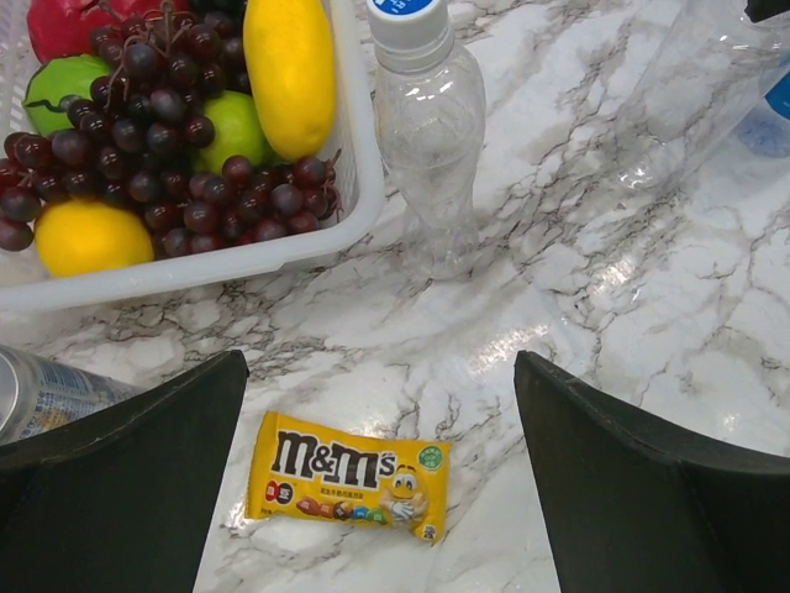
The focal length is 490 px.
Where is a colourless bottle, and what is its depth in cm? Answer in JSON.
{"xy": [428, 136], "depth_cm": 21.4}
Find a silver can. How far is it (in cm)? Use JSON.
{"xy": [51, 388], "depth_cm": 22.0}
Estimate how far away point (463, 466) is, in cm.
31.6
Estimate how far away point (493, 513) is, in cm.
30.7
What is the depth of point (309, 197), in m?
0.31
